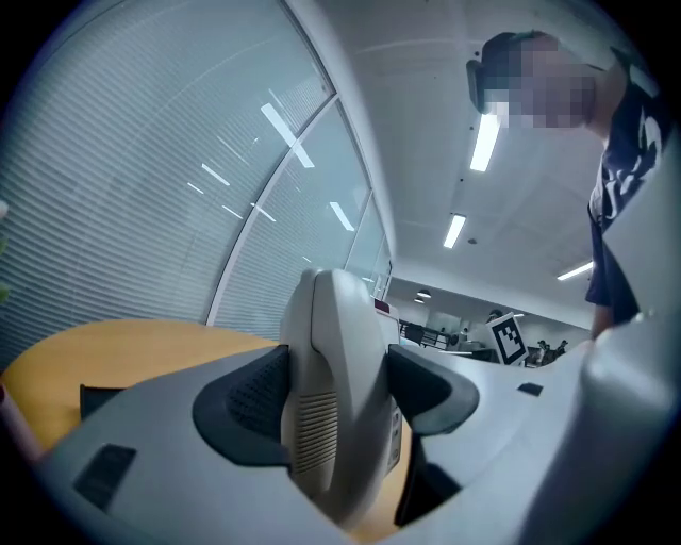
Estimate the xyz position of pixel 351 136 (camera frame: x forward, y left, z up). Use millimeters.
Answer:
(1148, -99, 1151)

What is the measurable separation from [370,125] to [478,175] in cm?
213.3

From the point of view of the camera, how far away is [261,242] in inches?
29.22

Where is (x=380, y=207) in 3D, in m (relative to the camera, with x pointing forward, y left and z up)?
(2.203, -0.583, 0.918)

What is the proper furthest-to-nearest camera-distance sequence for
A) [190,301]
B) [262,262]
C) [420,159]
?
1. [420,159]
2. [262,262]
3. [190,301]

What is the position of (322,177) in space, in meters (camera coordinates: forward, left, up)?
(1.004, 0.117, 0.636)

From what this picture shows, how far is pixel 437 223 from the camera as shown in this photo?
3444 millimetres

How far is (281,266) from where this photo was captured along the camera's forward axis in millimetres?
903

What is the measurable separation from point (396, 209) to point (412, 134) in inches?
58.79

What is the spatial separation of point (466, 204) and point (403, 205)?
4.454ft

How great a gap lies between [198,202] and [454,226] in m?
3.307

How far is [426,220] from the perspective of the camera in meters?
3.551

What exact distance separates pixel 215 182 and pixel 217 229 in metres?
0.184

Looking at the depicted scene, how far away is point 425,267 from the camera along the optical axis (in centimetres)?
436.3

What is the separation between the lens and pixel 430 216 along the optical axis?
11.017ft

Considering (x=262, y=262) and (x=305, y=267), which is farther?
(x=305, y=267)

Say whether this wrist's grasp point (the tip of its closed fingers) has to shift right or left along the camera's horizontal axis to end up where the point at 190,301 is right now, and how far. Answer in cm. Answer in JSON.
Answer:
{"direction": "left", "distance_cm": 60.3}

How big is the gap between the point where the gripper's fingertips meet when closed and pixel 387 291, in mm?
5162

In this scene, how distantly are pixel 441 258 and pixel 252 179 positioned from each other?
4937 millimetres

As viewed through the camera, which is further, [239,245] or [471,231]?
[471,231]

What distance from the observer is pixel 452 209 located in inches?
114.53

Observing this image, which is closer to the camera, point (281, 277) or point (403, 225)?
point (281, 277)

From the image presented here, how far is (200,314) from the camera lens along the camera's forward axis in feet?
1.771

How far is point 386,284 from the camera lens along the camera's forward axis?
4.356 m

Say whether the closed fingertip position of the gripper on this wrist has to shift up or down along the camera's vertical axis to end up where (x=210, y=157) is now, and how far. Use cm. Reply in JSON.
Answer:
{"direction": "up", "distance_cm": 47.3}

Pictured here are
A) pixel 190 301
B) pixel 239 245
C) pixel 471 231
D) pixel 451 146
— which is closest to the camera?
pixel 190 301

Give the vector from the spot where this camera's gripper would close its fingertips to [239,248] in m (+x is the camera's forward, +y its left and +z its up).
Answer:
(0.538, 0.456, 0.151)
